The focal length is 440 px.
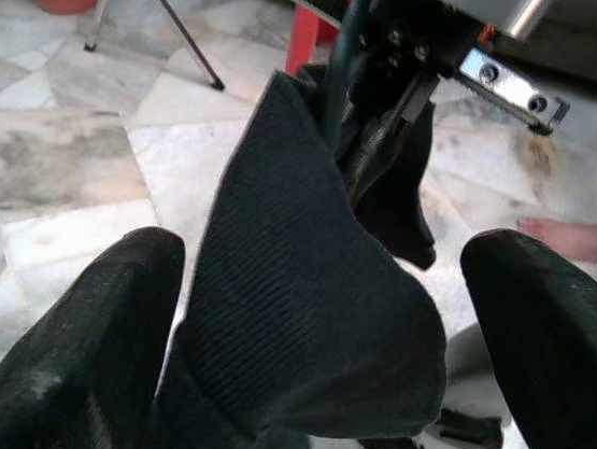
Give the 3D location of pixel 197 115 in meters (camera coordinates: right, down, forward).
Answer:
(-0.269, -0.289, 1.141)

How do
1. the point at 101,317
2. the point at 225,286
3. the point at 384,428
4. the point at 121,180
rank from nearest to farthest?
the point at 101,317, the point at 225,286, the point at 384,428, the point at 121,180

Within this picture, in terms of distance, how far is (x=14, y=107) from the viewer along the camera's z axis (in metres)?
1.104

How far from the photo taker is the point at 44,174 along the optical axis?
0.995 meters

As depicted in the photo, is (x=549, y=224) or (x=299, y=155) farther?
(x=549, y=224)

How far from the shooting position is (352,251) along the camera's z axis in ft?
0.294

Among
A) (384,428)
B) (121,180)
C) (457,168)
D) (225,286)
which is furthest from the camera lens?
(457,168)

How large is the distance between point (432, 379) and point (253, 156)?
0.246 feet

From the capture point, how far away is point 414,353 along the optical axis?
9.6 cm

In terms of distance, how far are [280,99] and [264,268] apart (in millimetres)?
37

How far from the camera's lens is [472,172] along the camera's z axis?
113.1 centimetres

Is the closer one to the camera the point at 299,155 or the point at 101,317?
the point at 101,317

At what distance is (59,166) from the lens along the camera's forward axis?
1.011 meters

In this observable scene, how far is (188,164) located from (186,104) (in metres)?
0.213

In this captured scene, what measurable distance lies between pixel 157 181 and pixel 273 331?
0.992 m

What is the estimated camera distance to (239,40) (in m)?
1.331

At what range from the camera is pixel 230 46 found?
4.307ft

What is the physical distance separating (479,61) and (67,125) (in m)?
1.158

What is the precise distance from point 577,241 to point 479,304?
3.513 ft

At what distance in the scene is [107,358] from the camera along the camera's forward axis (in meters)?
0.060

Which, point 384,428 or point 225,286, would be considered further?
point 384,428

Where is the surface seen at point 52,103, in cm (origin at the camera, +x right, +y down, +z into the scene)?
(-64.9, -31.7, 112.0)

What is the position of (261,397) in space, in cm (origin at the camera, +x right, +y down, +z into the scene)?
(-0.7, 3.2, 8.0)
